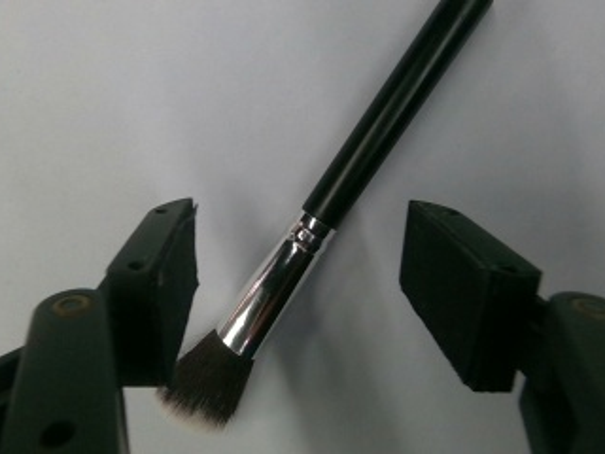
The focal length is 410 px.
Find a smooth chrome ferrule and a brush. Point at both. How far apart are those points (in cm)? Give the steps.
Smooth chrome ferrule: pixel (280, 277), depth ≈ 12.1 cm
Brush: pixel (201, 394), depth ≈ 12.9 cm
Offset across the image ≈ 4.5 cm
Depth offset = 12.9 - 12.1 = 0.8 cm
Straight-line distance = √(offset across the image² + depth offset²) = √(4.5² + 0.8²) = 4.6 cm
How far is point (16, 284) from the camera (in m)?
0.147
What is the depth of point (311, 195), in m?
0.119
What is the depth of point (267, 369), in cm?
13.8
